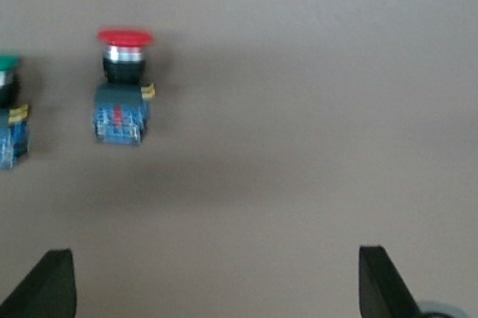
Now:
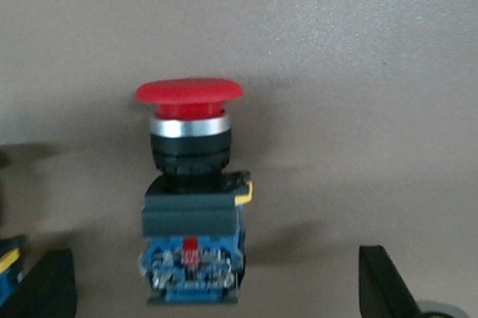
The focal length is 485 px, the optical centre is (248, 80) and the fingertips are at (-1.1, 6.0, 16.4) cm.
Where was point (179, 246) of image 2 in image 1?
[112, 115]
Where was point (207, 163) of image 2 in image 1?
[130, 75]
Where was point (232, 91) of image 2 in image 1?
[148, 40]
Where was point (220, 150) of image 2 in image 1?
[138, 69]
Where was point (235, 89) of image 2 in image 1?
[150, 39]
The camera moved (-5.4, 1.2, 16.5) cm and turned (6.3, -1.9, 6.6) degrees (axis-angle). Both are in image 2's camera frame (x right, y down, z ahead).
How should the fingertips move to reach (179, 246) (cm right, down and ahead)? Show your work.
Match in image 1: (112, 115)
Lens distortion: small
With the camera's turn undone = (112, 115) rotated by (-6.3, 1.9, -6.6) degrees = (135, 183)
Shift in y = 183 - 246 = -63 px
Pixels from centre = 183 - 80 = 103 px
Depth = (focal length * move down - pixels from centre * move ahead) / shift = (485 * 1.2 - 103 * 16.5) / (-63) = (582 - 1699.5) / (-63) = -1117.5 / (-63) = 17.7 cm
Right of the camera = (x - centre x) * depth / focal length = (179 - 248) * 17.7 / 485 = -2.5 cm
Down from the camera = (y - centre y) * depth / focal length = (246 - 80) * 17.7 / 485 = 6.1 cm
From the fingertips = (right, down, depth) - fingertips = (-2.5, 6.1, 17.7) - (-1.1, 6.0, 16.4) = (-1.4, 0.1, 1.3) cm
If I closed now, would that point be between the fingertips? maybe
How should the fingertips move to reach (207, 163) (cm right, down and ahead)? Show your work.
Match in image 1: (130, 75)
Lens distortion: small
With the camera's turn undone = (130, 75) rotated by (-6.3, 1.9, -6.6) degrees = (149, 141)
Shift in x = 149 - 207 = -58 px
Pixels from centre = 149 - 248 = -99 px
Depth = (focal length * move right - pixels from centre * move ahead) / shift = (485 * (-5.4) - (-99) * 16.5) / (-58) = (-2619 - (-1633.5)) / (-58) = -985.5 / (-58) = 17.0 cm
Right of the camera = (x - centre x) * depth / focal length = (207 - 248) * 17.0 / 485 = -1.4 cm
Down from the camera = (y - centre y) * depth / focal length = (163 - 80) * 17.0 / 485 = 2.9 cm
From the fingertips = (right, down, depth) - fingertips = (-1.4, 2.9, 17.0) - (-1.1, 6.0, 16.4) = (-0.3, -3.1, 0.6) cm
If I closed now, would that point be between the fingertips? no
